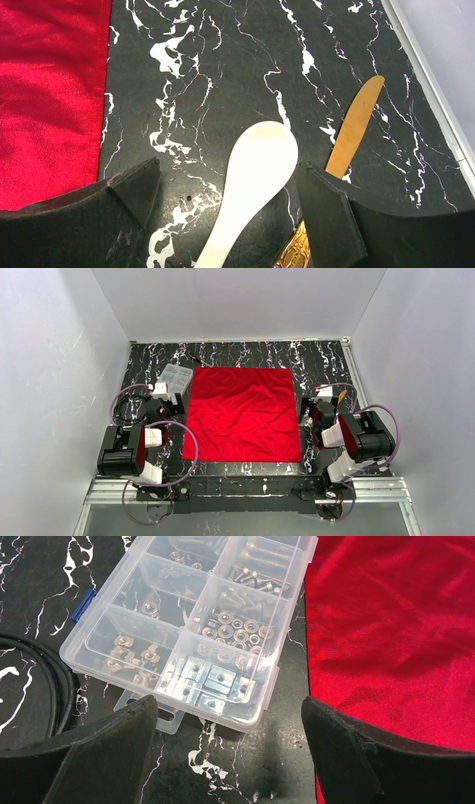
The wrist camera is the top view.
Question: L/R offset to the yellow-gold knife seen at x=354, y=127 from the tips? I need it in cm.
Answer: Right by 10.6 cm

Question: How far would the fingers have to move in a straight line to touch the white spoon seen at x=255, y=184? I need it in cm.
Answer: 2.8 cm

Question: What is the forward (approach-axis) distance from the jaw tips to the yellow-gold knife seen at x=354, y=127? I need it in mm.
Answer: 52 mm

